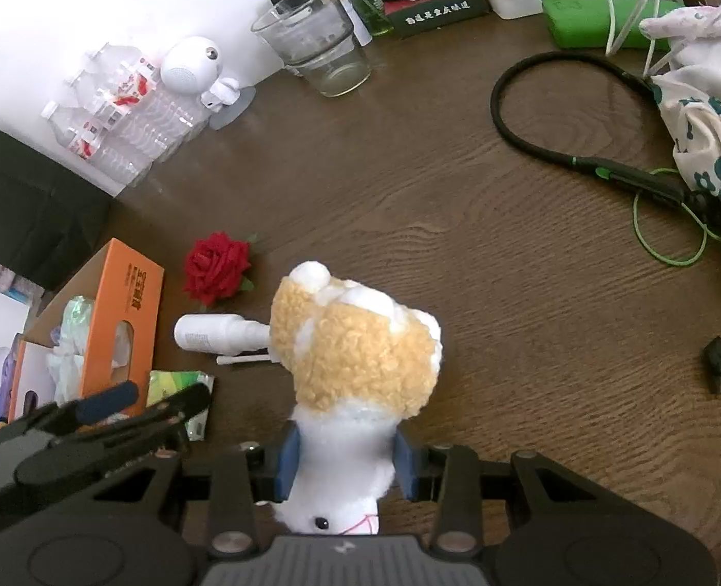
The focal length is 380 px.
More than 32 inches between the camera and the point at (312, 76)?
no

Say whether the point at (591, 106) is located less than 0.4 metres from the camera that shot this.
yes

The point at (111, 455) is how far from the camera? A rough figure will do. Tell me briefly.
The camera is separated from the point at (111, 455) by 12 centimetres.

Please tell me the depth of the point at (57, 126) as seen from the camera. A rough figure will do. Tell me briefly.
The point at (57, 126) appears at a camera distance of 41 centimetres.

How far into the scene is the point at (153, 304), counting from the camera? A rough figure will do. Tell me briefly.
From where the picture was taken, the point at (153, 304) is about 34 centimetres away.

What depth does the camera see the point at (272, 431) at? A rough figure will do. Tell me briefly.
The point at (272, 431) lies at roughly 22 centimetres from the camera.

